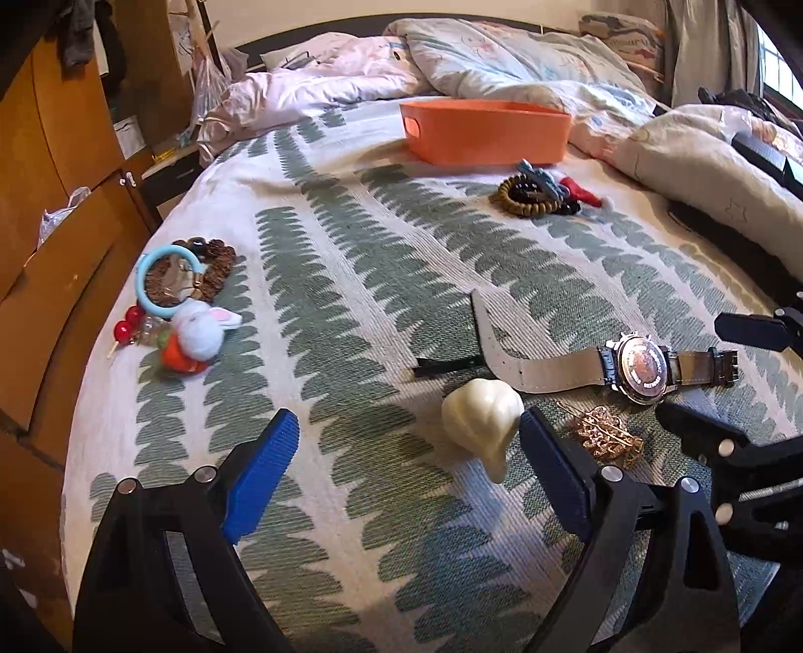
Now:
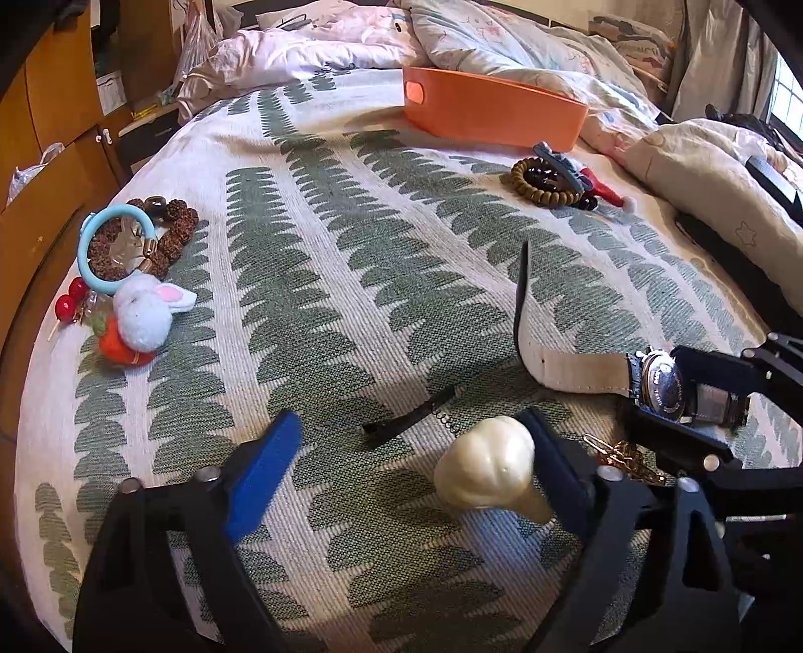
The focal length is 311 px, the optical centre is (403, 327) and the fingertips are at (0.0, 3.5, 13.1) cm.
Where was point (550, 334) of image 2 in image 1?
[526, 322]
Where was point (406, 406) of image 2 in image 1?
[409, 385]
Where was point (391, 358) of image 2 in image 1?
[397, 352]
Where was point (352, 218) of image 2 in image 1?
[365, 247]
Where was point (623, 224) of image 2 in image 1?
[604, 223]
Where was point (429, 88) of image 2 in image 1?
[423, 122]
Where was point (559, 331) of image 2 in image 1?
[534, 319]
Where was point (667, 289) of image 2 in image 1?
[644, 274]
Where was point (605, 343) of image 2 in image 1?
[577, 326]
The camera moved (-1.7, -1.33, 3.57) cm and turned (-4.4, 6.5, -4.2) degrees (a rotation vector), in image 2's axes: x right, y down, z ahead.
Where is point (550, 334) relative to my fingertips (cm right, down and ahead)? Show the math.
Same point in image 1: (526, 322)
Lens distortion: small
Without the rotation = (526, 322) rotated by (4.4, -6.5, 4.2) degrees = (488, 306)
Parallax in x = 488 - 550 = -62 px
Pixels from centre = 488 - 403 = 85 px
Depth = (focal length * move right - pixels from centre * move ahead) / parallax = (311 * (-1.7) - 85 * 3.57) / (-62) = (-528.7 - 303.45) / (-62) = -832.15 / (-62) = 13.4 cm
Right of the camera ≈ 6.9 cm
Down from the camera ≈ 0.3 cm
Offset = (right, down, depth) - fingertips = (6.9, 0.3, 13.4) - (0.0, 3.5, 13.1) = (6.9, -3.2, 0.3) cm
Between the fingers? no
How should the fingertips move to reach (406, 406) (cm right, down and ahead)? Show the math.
Same point in image 1: (409, 385)
Lens distortion: small
Without the rotation = (409, 385) rotated by (4.4, -6.5, 4.2) degrees = (370, 360)
Parallax in y = 360 - 406 = -46 px
Pixels from centre = 360 - 327 = 33 px
Depth = (focal length * move down - pixels from centre * move ahead) / parallax = (311 * (-1.33) - 33 * 3.57) / (-46) = (-413.63 - 117.81) / (-46) = -531.44 / (-46) = 11.6 cm
Right of the camera = (x - centre x) * depth / focal length = (406 - 403) * 11.6 / 311 = 0.1 cm
Down from the camera = (y - centre y) * depth / focal length = (406 - 327) * 11.6 / 311 = 2.9 cm
Offset = (right, down, depth) - fingertips = (0.1, 2.9, 11.6) - (0.0, 3.5, 13.1) = (0.1, -0.6, -1.5) cm
Between the fingers? yes
